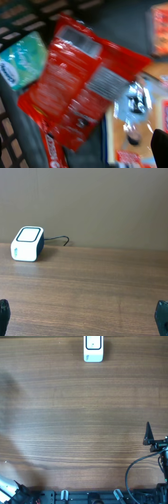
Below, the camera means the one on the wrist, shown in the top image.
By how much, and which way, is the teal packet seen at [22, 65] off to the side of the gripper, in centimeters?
Left by 6.8 centimeters.
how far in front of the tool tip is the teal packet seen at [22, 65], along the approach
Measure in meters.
0.113 meters.
